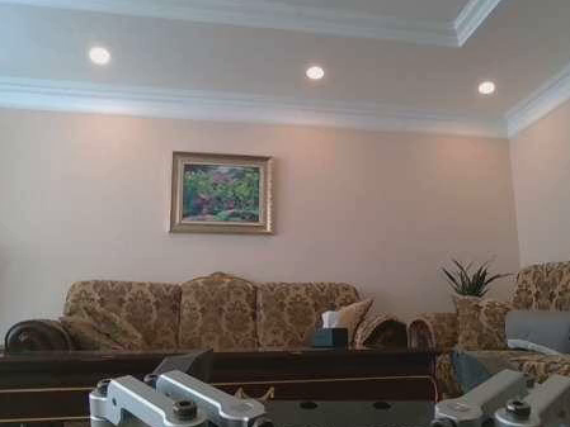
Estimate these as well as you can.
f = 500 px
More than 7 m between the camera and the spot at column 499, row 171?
Nope.

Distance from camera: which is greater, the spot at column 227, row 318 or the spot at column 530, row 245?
The spot at column 530, row 245.

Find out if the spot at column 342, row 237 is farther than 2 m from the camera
Yep.

